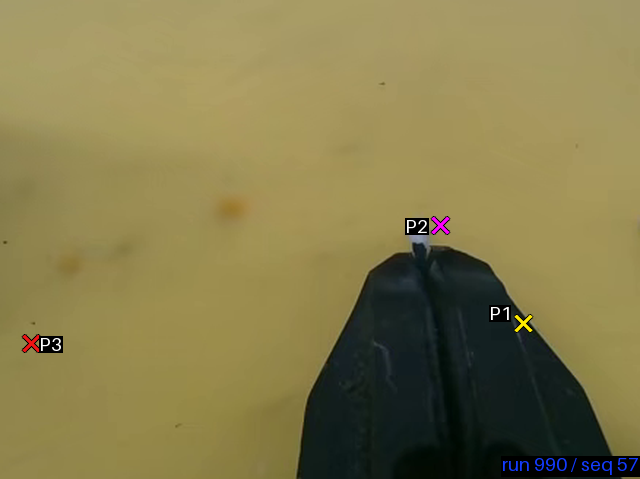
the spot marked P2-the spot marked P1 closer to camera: The spot marked P1
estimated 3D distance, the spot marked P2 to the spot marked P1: 47 mm
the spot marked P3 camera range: 100 mm
